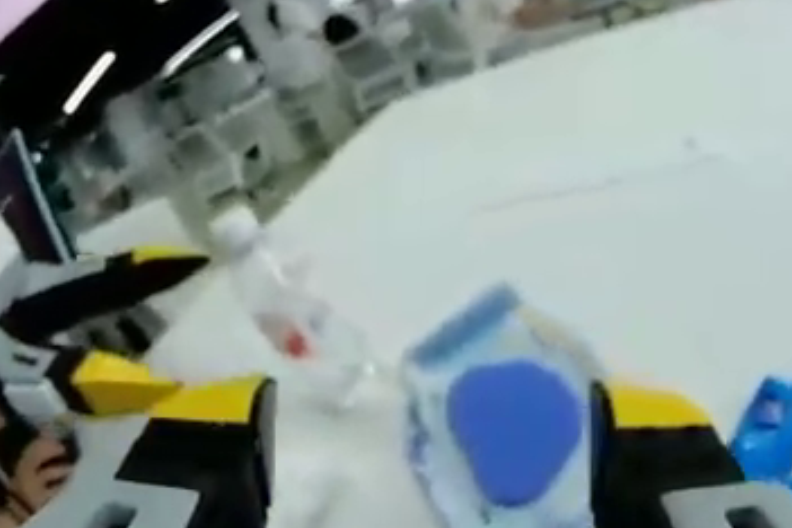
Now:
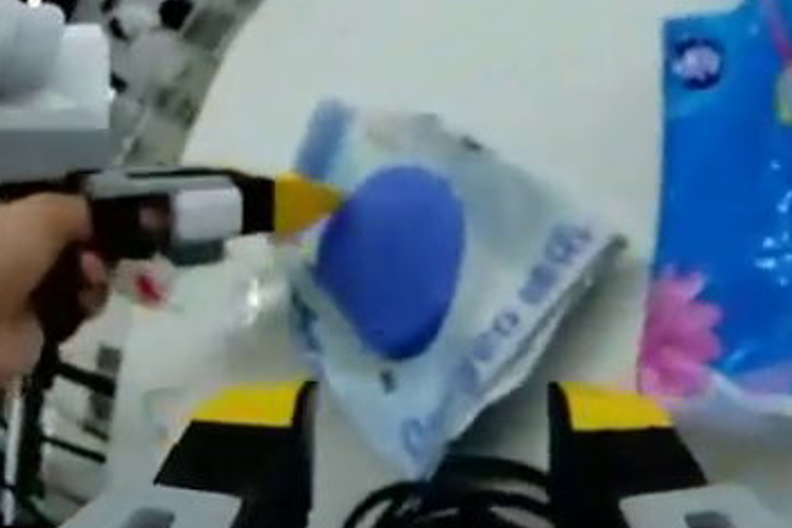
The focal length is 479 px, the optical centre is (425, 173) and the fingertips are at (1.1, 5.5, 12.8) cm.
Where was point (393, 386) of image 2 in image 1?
[491, 521]
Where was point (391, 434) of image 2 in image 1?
out of view
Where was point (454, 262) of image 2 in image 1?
[568, 449]
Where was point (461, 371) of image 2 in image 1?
out of view
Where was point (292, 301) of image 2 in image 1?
[409, 416]
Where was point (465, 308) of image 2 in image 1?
[568, 488]
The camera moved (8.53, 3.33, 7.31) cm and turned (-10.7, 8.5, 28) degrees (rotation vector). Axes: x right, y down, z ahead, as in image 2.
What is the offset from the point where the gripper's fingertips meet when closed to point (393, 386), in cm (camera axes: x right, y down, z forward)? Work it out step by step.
Match in image 1: (491, 521)
Lens distortion: too large to triangulate
Depth by eye ≈ 16.9 cm
Right of the camera ≈ -1.2 cm
Down from the camera ≈ 8.1 cm
From the fingertips = (right, down, depth) - fingertips = (-1.2, 8.1, 16.9) - (1.1, 5.5, 12.8) = (-2.3, 2.6, 4.1) cm
Would closing now pinch that exact spot? no
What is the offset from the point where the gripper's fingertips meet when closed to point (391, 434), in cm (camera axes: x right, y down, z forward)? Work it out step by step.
Match in image 1: out of view, so can't triangulate
Depth by eye ≈ 14.5 cm
Right of the camera ≈ -1.1 cm
Down from the camera ≈ 8.9 cm
From the fingertips = (right, down, depth) - fingertips = (-1.1, 8.9, 14.5) - (1.1, 5.5, 12.8) = (-2.2, 3.4, 1.7) cm
Would closing now pinch that exact spot? no
